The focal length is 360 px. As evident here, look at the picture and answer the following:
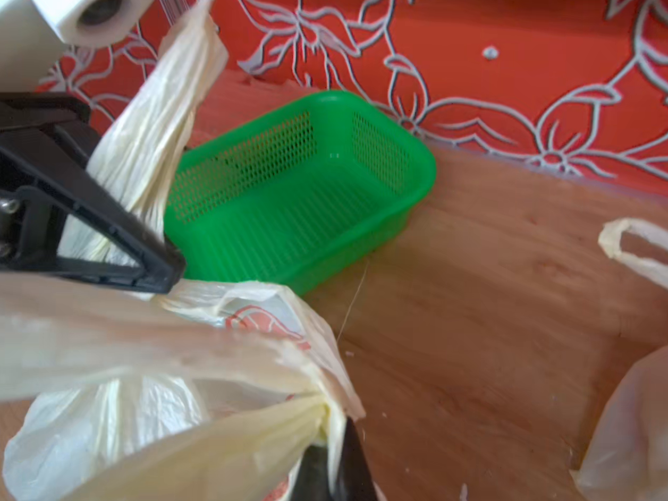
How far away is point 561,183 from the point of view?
499 mm

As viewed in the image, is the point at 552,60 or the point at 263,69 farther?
the point at 263,69

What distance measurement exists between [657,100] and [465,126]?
0.754 ft

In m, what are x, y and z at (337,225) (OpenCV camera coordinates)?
(0.005, -0.034, 0.506)

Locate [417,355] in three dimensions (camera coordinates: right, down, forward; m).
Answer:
(0.090, 0.105, 0.389)

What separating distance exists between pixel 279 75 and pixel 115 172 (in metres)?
0.638

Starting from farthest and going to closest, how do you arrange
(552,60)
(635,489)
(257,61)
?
(257,61), (552,60), (635,489)

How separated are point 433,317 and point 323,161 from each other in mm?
303

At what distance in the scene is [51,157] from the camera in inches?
5.55

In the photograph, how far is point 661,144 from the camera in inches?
17.42

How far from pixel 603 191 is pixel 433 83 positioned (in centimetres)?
27.8

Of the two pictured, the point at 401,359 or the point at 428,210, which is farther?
the point at 428,210

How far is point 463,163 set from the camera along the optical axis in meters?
0.549

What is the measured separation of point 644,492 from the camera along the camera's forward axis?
0.859 ft

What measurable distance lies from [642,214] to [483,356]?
0.287 metres

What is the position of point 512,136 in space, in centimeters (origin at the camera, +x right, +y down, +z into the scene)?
(27.2, -16.2, 53.7)

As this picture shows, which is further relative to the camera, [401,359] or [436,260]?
[436,260]

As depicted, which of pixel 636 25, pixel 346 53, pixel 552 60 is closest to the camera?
pixel 636 25

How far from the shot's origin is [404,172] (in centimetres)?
46.8

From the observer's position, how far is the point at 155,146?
155 millimetres

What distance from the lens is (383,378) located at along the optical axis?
0.381 metres

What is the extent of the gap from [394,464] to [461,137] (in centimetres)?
46.3

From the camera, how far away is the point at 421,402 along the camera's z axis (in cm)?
36.2
